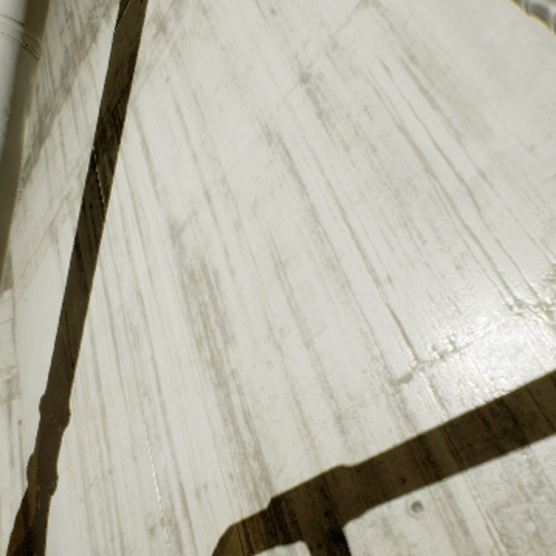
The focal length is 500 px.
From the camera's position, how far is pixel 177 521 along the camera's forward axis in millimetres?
2774

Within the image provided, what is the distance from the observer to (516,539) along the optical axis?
1.62 m

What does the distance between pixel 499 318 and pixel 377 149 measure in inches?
38.2

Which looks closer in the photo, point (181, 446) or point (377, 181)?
point (377, 181)

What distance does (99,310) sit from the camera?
410 centimetres

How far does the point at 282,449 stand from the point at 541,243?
1360mm

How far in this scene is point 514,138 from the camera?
6.64 feet

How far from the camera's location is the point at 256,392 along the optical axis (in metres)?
2.59

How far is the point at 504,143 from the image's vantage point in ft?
6.72

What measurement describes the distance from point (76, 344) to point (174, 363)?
162 centimetres

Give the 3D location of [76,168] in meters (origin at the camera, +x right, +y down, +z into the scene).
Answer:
(-2.09, -1.11, 5.12)

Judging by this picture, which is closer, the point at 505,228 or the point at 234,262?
the point at 505,228

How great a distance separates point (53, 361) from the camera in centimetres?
461

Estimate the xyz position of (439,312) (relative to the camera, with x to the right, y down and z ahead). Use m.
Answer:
(0.61, 0.15, 2.03)

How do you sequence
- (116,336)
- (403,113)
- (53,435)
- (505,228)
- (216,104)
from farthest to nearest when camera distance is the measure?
(53,435) > (116,336) > (216,104) > (403,113) > (505,228)

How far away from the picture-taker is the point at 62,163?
5.46 m

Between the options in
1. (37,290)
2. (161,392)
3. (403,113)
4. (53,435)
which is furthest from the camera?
(37,290)

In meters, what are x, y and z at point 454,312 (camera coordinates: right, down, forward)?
(0.65, 0.15, 1.99)

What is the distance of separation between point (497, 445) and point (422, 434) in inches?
10.6

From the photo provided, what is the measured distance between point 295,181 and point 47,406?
3.41m

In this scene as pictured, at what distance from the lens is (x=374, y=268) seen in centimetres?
228

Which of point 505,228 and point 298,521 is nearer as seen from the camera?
point 505,228

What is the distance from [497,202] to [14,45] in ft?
11.2
